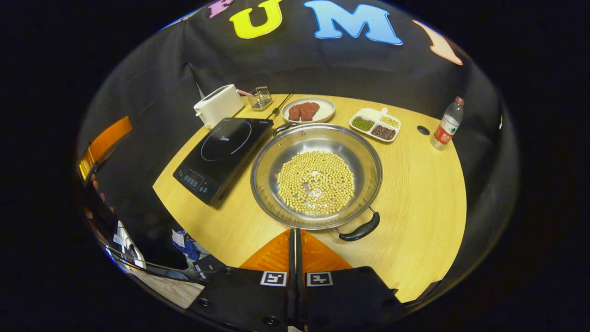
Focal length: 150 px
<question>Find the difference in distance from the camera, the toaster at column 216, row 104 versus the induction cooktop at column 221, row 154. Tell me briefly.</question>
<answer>The toaster at column 216, row 104 is 12.8 centimeters farther back.</answer>
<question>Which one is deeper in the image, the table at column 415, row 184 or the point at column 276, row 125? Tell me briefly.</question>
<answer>The farther one is the point at column 276, row 125.</answer>
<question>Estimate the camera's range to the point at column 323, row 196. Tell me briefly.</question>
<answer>About 30.9 centimeters from the camera.</answer>
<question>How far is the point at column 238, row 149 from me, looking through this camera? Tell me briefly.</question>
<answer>I'd estimate 39.5 centimeters.</answer>
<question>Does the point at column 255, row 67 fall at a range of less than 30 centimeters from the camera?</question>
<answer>nope</answer>
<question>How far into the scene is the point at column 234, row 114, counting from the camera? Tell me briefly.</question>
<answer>63.9 centimeters, roughly.</answer>
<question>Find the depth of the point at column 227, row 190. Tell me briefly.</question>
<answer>That's 37.2 centimeters.</answer>
